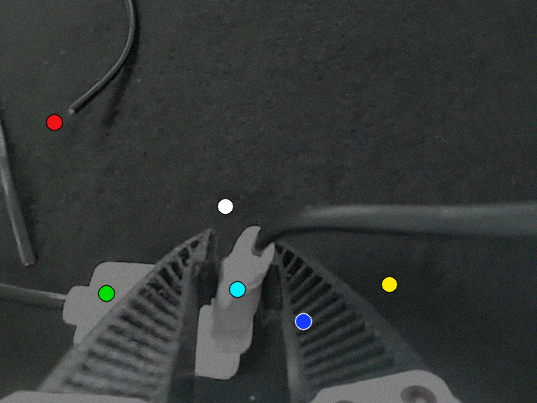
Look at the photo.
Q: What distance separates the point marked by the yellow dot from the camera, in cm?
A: 15.4
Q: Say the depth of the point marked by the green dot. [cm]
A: 15.0
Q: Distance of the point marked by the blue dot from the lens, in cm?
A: 9.9
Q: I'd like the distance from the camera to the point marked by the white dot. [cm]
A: 17.5
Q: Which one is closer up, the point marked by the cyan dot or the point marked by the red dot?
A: point marked by the cyan dot
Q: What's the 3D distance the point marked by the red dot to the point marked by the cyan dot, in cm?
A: 13.6
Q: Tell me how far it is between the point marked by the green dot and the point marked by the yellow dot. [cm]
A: 9.1
